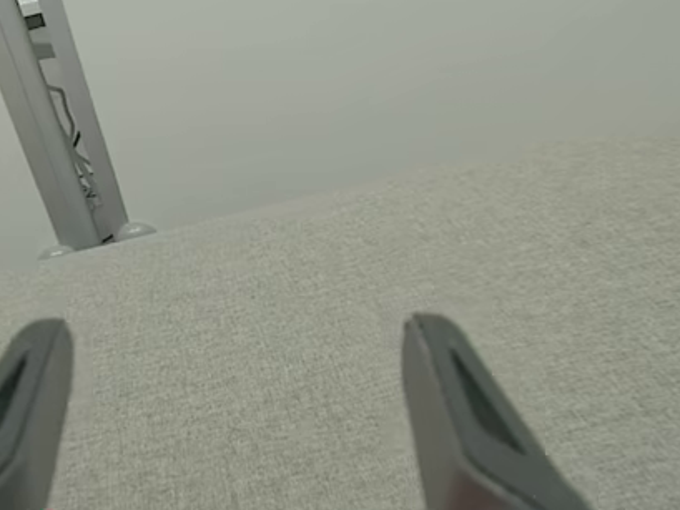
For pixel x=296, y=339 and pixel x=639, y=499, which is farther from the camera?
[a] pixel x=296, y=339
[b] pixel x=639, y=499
[a]
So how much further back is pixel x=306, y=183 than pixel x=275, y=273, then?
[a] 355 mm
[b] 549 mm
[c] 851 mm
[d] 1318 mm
[a]
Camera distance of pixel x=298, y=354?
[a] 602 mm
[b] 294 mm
[b]
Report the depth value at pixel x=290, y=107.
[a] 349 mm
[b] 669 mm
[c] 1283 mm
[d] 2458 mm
[b]
